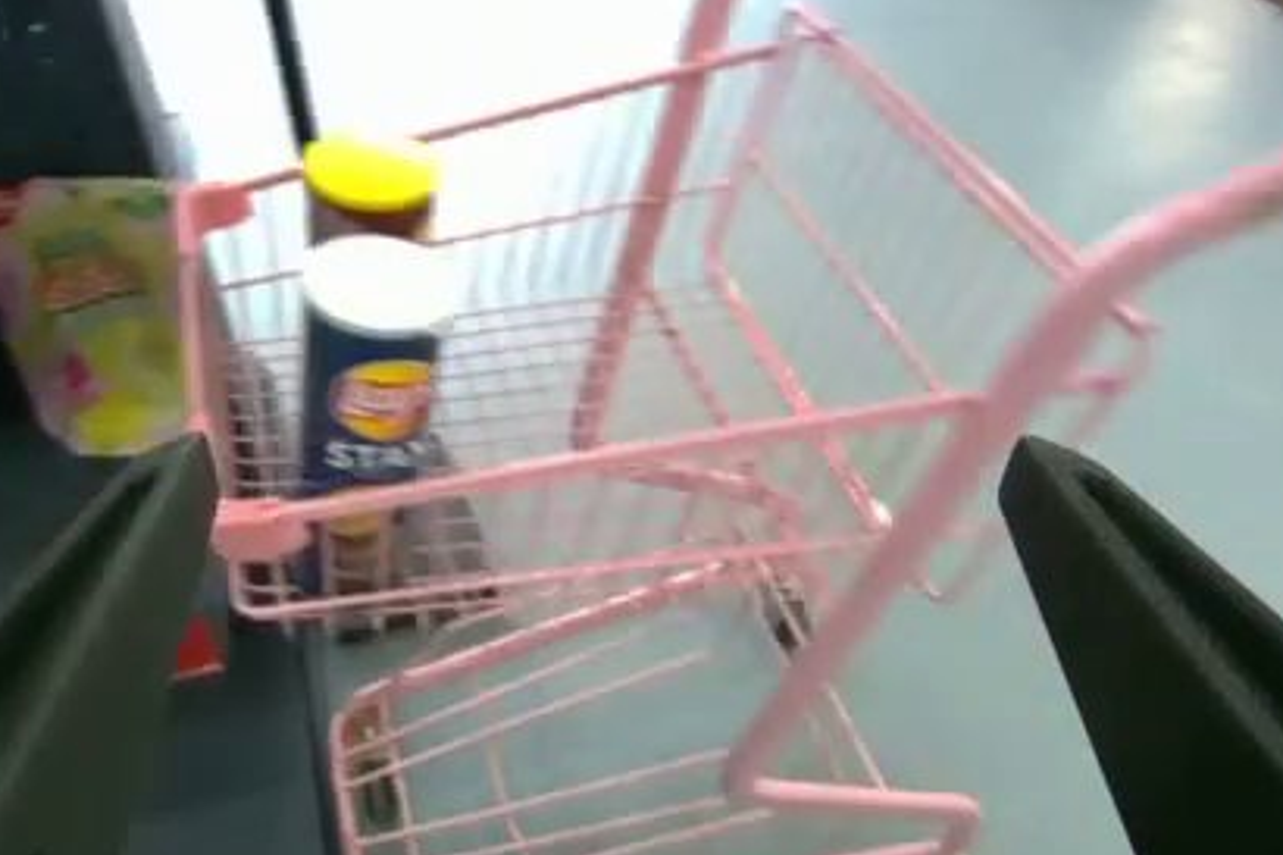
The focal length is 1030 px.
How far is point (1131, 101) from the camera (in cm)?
235.1
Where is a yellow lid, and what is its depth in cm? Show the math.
Position in the image: (373, 173)
Edge pixels: (305, 173), (436, 173)
Size in the image = 436 − 305 = 131 px
Physical size ≈ 6.6 cm
Distance = focal length × physical size ÷ size in the image = 1030 × 6.6 ÷ 131 = 51.9 cm
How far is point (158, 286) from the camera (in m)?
0.75
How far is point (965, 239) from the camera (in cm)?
194.0
